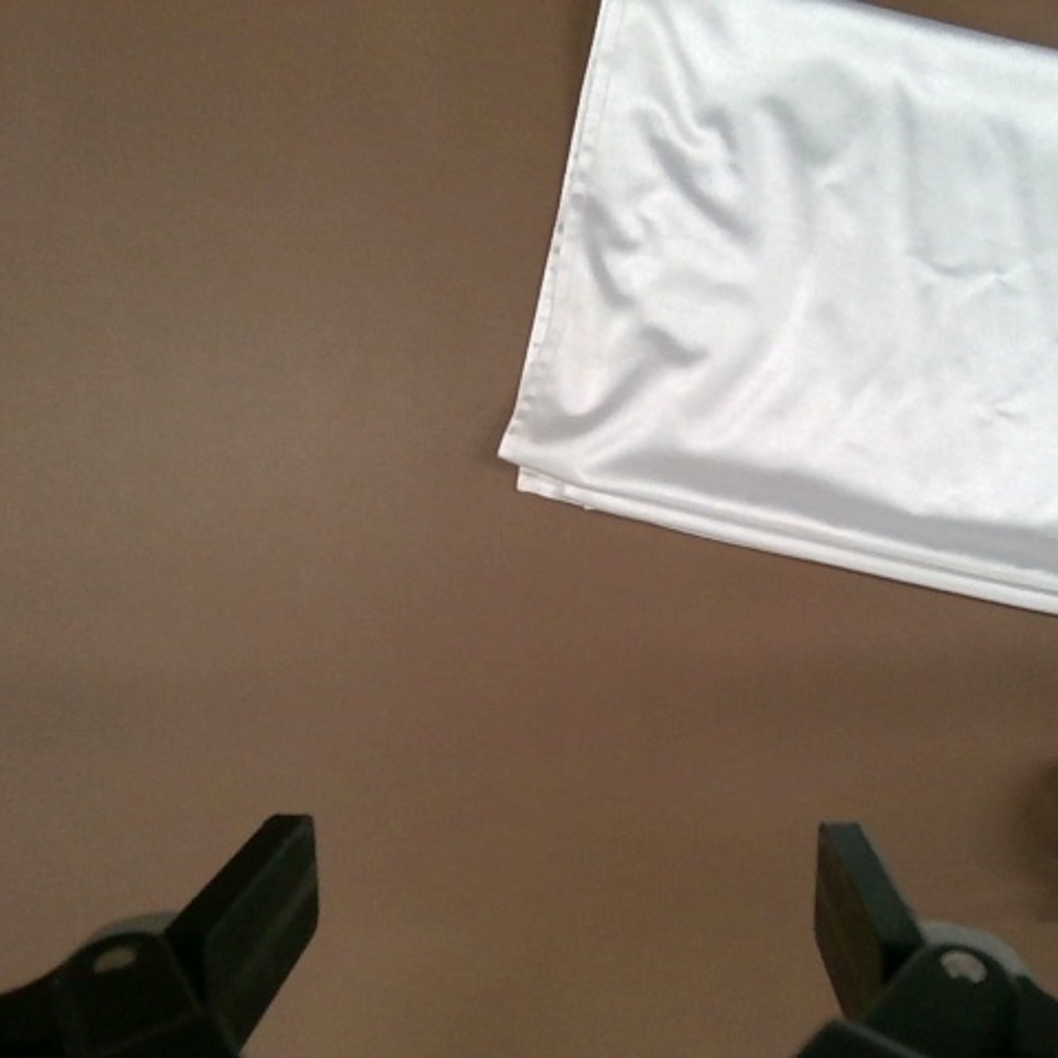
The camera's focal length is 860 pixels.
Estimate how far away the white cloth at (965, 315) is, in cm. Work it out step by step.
Real span ≈ 35.2 cm
Edges: (906, 579), (1027, 46)
Span in the image = sqrt((1027 - 906)^2 + (579 - 46)^2) = 547 px
Depth = focal length * real span / span in the image = 860 * 35.2 / 547 = 55.3 cm
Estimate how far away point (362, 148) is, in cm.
54.1
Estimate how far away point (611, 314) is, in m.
0.547
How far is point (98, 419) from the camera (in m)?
0.548
